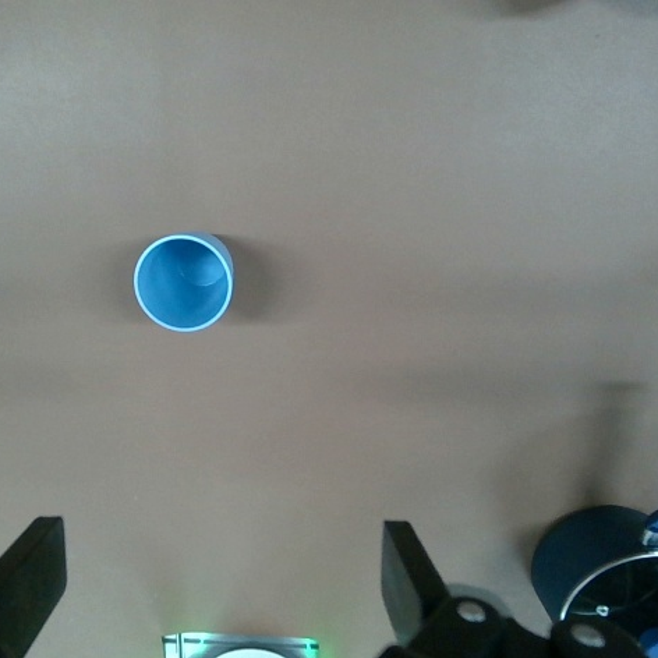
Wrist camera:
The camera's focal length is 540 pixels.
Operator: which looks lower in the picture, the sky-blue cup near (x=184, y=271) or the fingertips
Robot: The fingertips.
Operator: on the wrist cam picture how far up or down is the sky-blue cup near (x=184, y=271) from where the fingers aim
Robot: Up: 3 inches.
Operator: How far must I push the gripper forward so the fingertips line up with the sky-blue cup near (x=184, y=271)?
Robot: ~15 inches.
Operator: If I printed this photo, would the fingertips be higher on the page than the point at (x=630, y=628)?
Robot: Yes.
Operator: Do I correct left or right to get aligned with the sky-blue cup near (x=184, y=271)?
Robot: Left.
